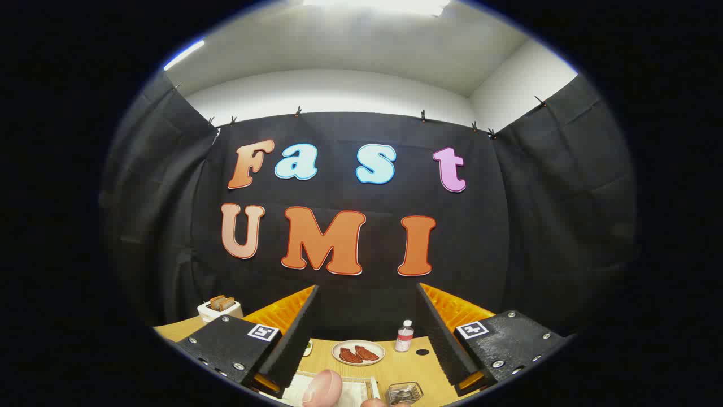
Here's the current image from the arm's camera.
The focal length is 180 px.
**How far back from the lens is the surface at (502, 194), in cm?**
83.7 centimeters

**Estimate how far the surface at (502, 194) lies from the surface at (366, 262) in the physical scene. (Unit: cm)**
85.3 centimeters

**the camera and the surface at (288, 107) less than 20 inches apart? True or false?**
false

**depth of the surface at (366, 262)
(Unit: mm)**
716 millimeters

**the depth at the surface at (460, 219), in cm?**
78.5 centimeters

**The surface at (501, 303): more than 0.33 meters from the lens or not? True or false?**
true

